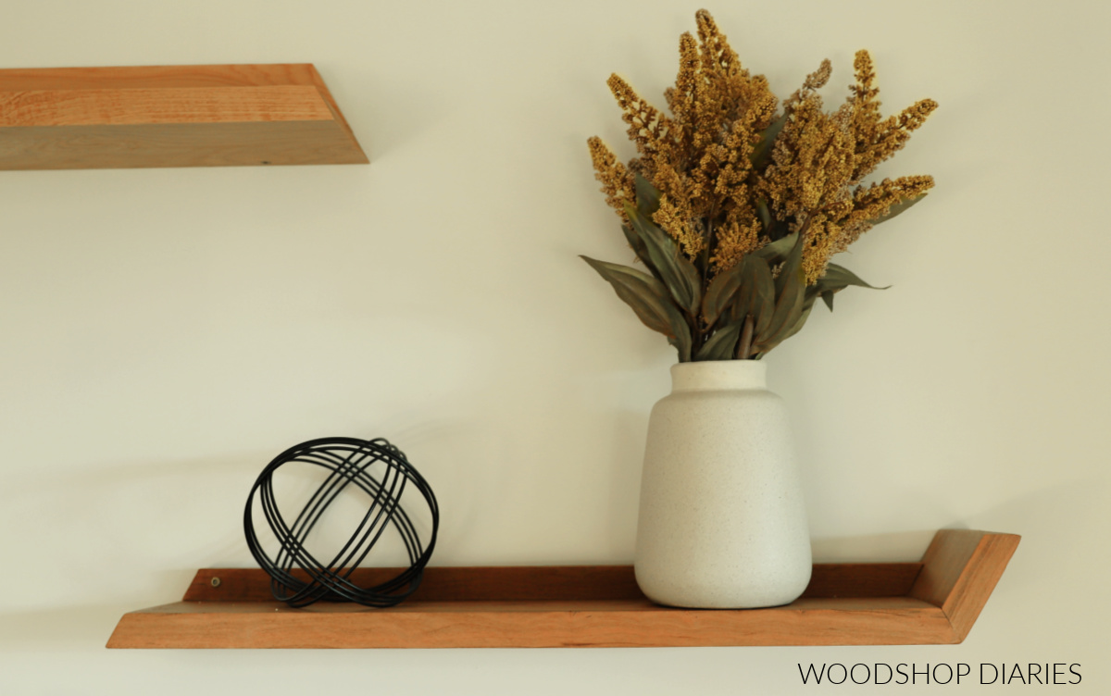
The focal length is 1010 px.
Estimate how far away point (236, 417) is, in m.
0.795
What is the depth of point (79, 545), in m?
0.785
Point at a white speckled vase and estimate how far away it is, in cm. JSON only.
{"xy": [721, 493], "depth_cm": 68.7}
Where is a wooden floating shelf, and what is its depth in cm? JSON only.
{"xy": [594, 610], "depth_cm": 67.4}
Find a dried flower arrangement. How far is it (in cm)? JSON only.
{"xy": [746, 196], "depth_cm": 72.5}
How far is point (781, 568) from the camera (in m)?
0.682
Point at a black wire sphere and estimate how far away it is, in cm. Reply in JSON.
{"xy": [381, 515], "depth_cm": 78.7}
